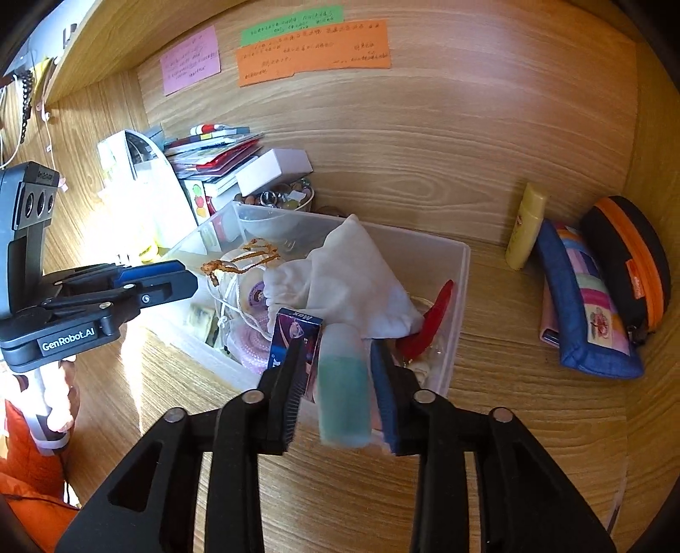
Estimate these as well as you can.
Q: What's the depth to pixel [479, 291]? [cm] Tell me briefly.
A: Its depth is about 25.3 centimeters.
Q: So how far is pixel [479, 291] from pixel [415, 394]? [cm] Tell me briefly.
A: Straight line: 21.9 centimeters.
Q: How far away does pixel [324, 273] sit from the point where this was shot? [cm] Tell me briefly.
A: Looks like 17.0 centimeters.
Q: Estimate how far from the lens pixel [313, 124] is. [cm] Tell me briefly.
A: 29.6 centimeters, roughly.
Q: what is distance of pixel [506, 370] to the camera
[cm] Tell me briefly.
A: It's roughly 18.4 centimeters from the lens.
Q: Guess how far pixel [403, 155] is from the lens. [cm] Tell me briefly.
A: I'd say 28.4 centimeters.
